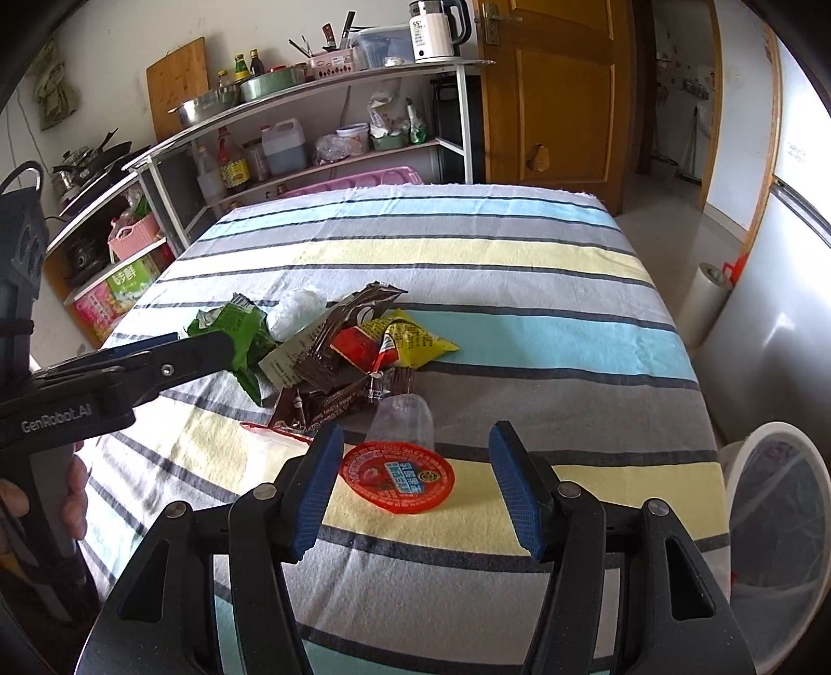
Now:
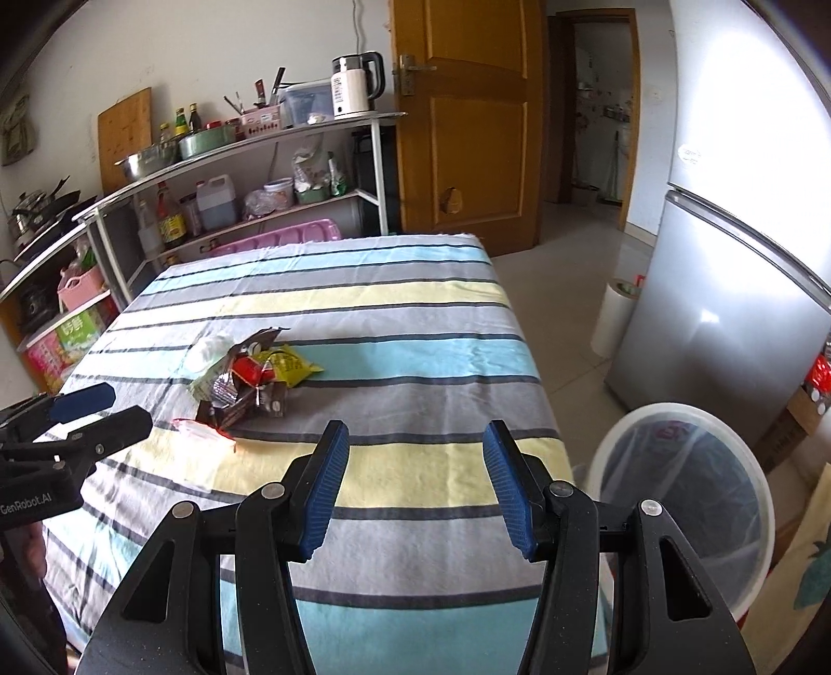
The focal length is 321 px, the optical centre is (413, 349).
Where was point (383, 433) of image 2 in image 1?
[549, 449]
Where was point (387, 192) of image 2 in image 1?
[472, 142]
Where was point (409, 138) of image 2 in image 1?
[495, 89]
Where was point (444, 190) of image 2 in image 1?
[531, 146]
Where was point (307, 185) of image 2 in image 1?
[384, 130]
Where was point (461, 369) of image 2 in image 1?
[629, 365]
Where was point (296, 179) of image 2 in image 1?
[372, 124]
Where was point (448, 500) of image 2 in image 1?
hidden
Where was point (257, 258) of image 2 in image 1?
[342, 199]
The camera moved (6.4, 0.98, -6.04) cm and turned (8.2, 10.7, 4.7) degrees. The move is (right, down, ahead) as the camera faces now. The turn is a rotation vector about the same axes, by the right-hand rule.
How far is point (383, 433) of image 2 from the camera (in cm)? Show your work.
Match in image 1: (549, 449)
Lens distortion: too large to triangulate
Depth by eye ~ 20.3 cm
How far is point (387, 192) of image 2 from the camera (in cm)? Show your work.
Match in image 1: (472, 142)
Lens distortion: too large to triangulate
Depth by eye ~ 120.2 cm
